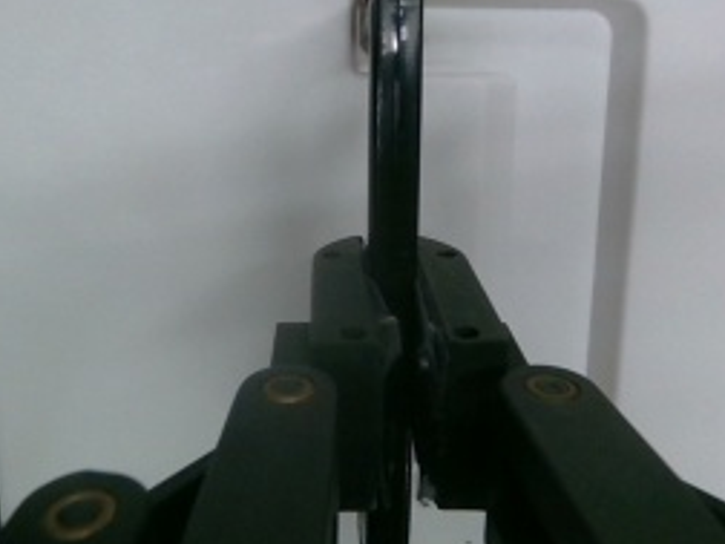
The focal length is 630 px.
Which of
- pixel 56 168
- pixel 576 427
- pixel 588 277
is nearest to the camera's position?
pixel 576 427

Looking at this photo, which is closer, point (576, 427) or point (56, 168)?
point (576, 427)

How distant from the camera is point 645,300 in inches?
8.09

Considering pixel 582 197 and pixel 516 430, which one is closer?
pixel 516 430

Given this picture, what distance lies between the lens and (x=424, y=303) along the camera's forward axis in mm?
91

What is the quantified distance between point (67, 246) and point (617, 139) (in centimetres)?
16.9

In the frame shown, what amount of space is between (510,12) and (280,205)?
8.8 cm

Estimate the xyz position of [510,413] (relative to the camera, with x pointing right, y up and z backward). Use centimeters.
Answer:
(1.7, -1.6, -7.3)

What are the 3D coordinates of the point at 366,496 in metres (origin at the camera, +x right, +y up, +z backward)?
(0.000, -0.029, -0.082)

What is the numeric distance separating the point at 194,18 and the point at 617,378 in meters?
0.173

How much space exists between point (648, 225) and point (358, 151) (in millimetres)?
94

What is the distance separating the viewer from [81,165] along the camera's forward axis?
0.581 feet

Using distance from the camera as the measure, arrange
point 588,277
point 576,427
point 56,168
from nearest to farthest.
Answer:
point 576,427
point 56,168
point 588,277

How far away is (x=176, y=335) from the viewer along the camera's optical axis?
0.192 meters

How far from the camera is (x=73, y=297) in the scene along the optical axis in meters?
0.186

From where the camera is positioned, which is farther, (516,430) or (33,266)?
(33,266)

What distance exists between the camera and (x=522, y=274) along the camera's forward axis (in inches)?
7.86

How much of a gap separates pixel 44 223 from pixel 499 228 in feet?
0.451

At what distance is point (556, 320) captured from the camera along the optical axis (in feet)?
0.669

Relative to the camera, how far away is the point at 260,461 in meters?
0.061

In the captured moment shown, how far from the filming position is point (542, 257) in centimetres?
19.9

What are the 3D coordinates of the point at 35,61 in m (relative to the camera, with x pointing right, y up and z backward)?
(-0.092, 0.060, -0.169)
